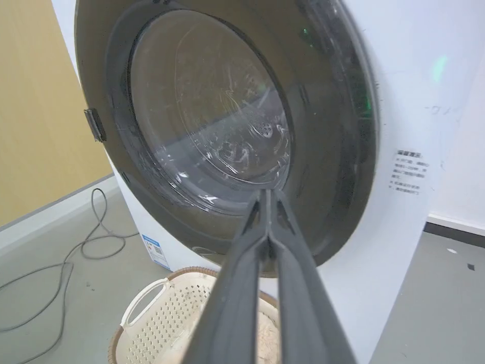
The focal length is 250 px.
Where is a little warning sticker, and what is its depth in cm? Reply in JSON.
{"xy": [410, 169], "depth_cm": 25.9}
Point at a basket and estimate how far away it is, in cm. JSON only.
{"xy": [150, 340], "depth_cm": 51.8}
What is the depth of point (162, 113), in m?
0.445
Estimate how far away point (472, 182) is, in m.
0.698
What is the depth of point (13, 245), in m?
0.896
